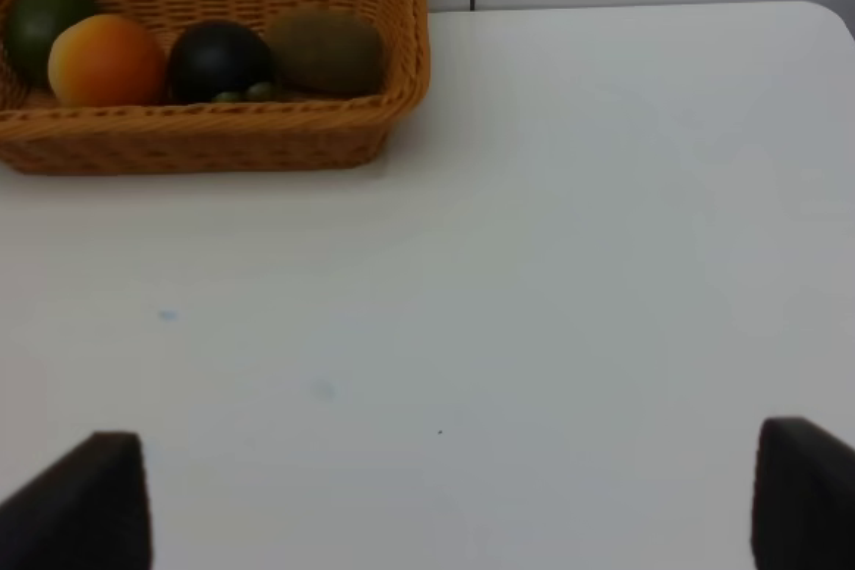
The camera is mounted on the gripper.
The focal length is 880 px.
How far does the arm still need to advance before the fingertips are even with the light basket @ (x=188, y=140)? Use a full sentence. For the fingertips to be even with the light basket, the arm must advance 0.397 m.
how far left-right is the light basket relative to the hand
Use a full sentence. The side-to-side move that centers the gripper on the light basket is 0.138 m left.
